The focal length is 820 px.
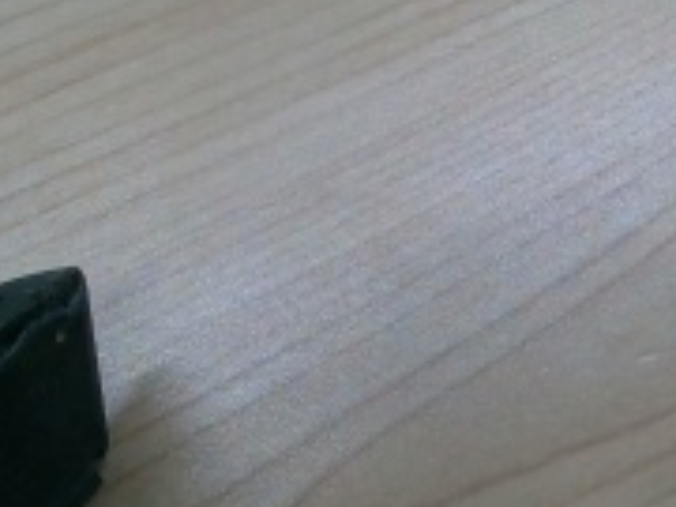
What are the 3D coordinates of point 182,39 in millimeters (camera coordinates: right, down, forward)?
(-24, -33, 128)

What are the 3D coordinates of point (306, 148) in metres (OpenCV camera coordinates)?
(-0.004, -0.015, 0.118)

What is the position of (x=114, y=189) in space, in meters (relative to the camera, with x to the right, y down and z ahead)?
(-0.031, -0.009, 0.118)

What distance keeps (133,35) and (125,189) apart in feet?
0.09

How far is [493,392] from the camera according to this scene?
0.10 metres

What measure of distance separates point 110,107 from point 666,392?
0.09m

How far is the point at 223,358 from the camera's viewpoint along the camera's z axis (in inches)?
4.15

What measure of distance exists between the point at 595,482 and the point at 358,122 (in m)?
0.06

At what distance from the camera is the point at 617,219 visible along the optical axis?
109 millimetres

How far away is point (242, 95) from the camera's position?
122 millimetres

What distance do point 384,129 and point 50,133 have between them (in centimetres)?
4.9

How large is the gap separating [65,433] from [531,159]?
70mm

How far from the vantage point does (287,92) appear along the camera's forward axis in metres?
0.12

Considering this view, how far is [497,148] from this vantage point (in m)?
0.12

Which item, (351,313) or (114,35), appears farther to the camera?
(114,35)

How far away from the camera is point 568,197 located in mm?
111

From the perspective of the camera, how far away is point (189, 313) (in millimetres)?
109

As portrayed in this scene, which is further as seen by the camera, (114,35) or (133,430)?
(114,35)

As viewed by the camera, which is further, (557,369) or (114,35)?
(114,35)

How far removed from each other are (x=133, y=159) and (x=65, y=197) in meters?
0.01

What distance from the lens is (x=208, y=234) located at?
0.11m
